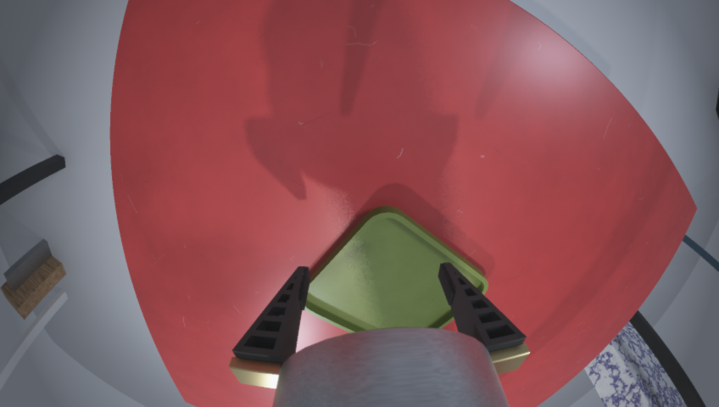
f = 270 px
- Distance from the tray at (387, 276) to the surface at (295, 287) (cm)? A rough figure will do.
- 10 cm
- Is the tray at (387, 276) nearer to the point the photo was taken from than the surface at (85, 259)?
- yep
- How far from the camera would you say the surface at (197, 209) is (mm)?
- 191 mm
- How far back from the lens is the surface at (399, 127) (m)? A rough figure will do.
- 0.17 m
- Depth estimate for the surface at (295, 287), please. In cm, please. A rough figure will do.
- 13 cm
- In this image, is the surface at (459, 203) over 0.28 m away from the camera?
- nope
